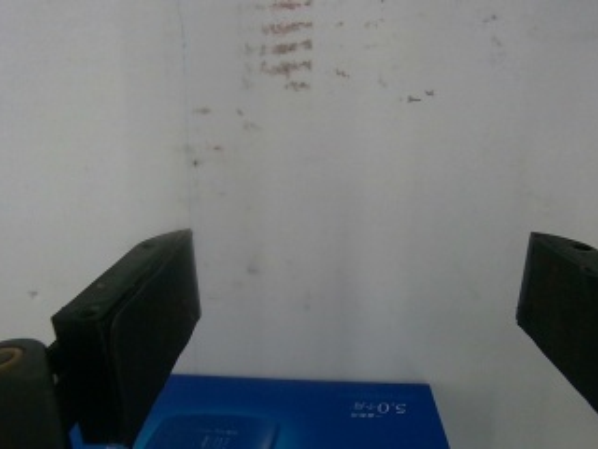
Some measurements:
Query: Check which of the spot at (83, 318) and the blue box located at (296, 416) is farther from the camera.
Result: The blue box located at (296, 416).
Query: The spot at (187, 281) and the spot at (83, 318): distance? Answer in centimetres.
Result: About 3.2 centimetres.
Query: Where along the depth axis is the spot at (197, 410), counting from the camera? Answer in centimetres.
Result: About 24.5 centimetres.
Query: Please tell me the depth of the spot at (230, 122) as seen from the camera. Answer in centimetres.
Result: About 25.0 centimetres.
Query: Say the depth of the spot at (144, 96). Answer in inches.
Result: About 10.0 inches.
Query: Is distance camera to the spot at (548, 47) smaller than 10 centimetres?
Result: No.
